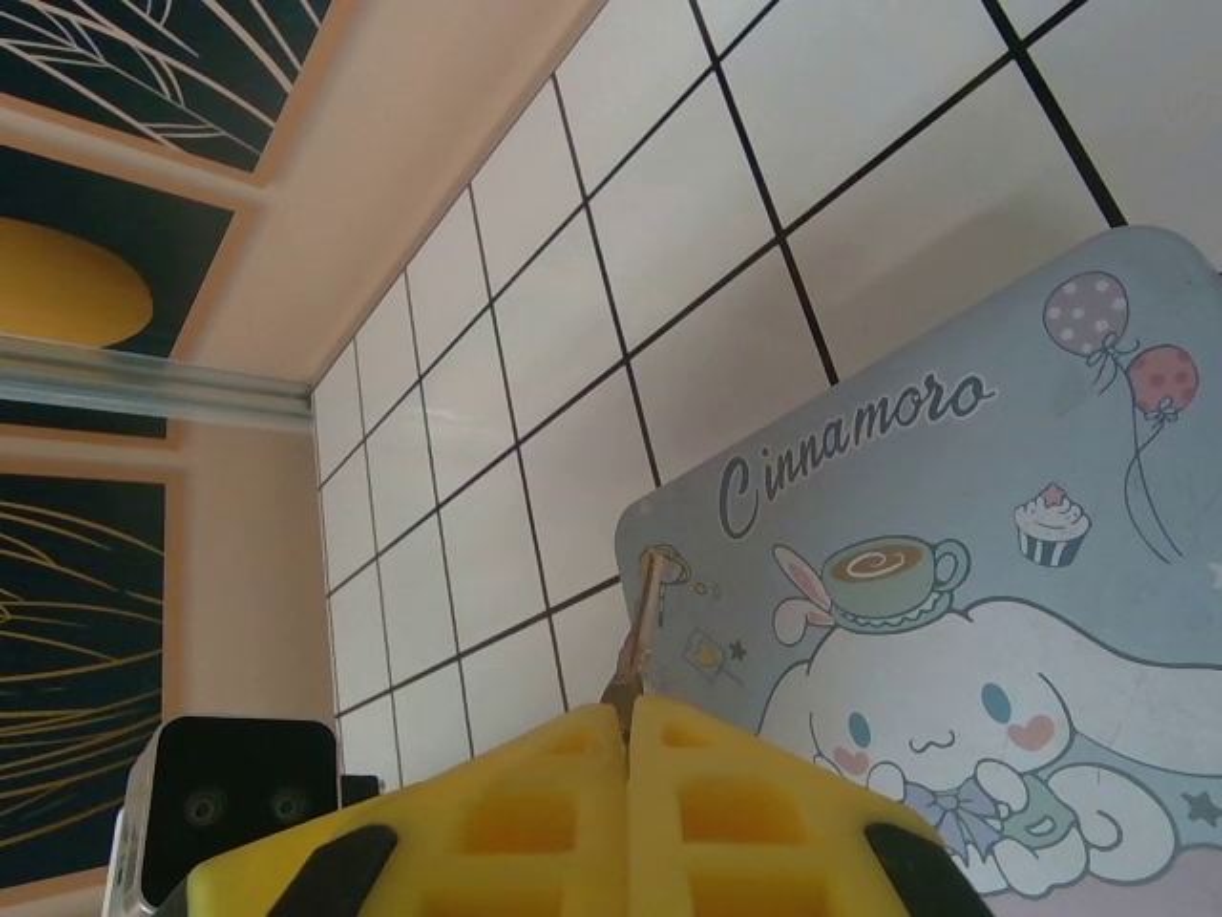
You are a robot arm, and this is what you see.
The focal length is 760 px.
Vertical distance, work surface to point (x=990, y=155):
0 centimeters.
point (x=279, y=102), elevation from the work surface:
11 centimeters.
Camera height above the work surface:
25 centimeters.
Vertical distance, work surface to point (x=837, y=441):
8 centimeters.
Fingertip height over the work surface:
18 centimeters.
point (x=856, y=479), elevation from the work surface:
8 centimeters.
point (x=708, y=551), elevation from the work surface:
8 centimeters.
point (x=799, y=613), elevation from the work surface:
8 centimeters.
